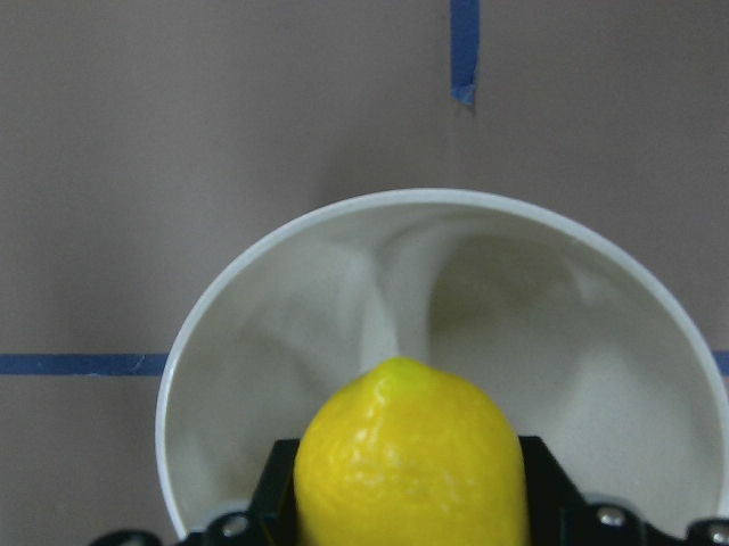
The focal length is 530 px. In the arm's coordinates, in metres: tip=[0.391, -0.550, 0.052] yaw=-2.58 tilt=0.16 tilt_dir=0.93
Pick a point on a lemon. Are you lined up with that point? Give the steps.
Lemon: pixel (408, 457)
Going straight down, the gripper lands at: (417, 400)
Offset right in the picture ≈ 0.003 m
Offset up in the picture ≈ 0.019 m, after correcting for the viewing angle (in raw pixels, the point is below the landing spot)
Picture right, in the arm's axes = (cos(yaw), sin(yaw)) = (cos(-2.58), sin(-2.58)) = (-0.846, -0.533)
Picture up, in the arm's axes = (-sin(yaw), cos(yaw)) = (0.533, -0.846)
Move = offset right × picture right + offset up × picture up = 0.003 × (-0.846, -0.533) + 0.019 × (0.533, -0.846) = (0.008, -0.018) m
Goal = tip + move = (0.391, -0.550) + (0.008, -0.018) = (0.399, -0.568) m
Length of the move = √(0.008² + (-0.018)²) = 0.01970 m
Lined up (within 0.02 m)? 0.01970 < 0.02, so yes
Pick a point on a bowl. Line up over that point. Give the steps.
Bowl: pixel (492, 289)
Going straight down, the gripper lands at: (417, 400)
Offset right in the picture ≈ 0.029 m
Offset up in the picture ≈ 0.046 m
Picture right, in the arm's axes = (cos(yaw), sin(yaw)) = (cos(-2.58), sin(-2.58)) = (-0.846, -0.533)
Picture up, in the arm's axes = (-sin(yaw), cos(yaw)) = (0.533, -0.846)
Move = offset right × picture right + offset up × picture up = 0.029 × (-0.846, -0.533) + 0.046 × (0.533, -0.846) = (0.000, -0.054) m
Goal = tip + move = (0.391, -0.550) + (0.000, -0.054) = (0.391, -0.604) m
Length of the move = √(0.000² + (-0.054)²) = 0.054 m
Lined up to begin with (within 0.02 m)? 0.054 ≥ 0.02, so no
